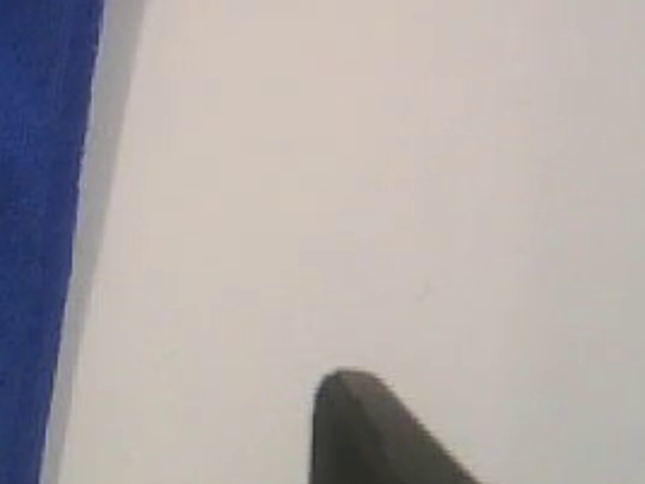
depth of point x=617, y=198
23.0 cm

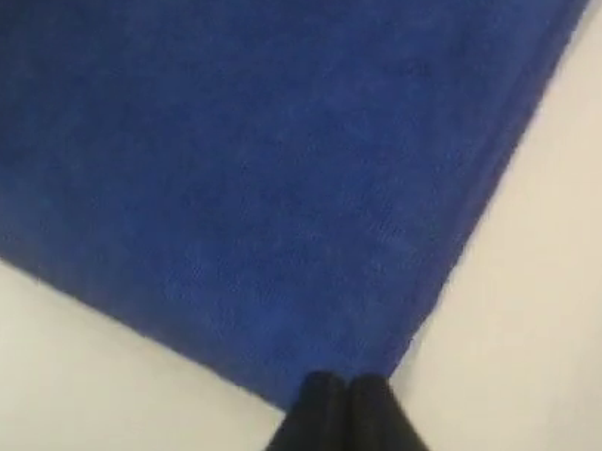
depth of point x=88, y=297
21.9 cm

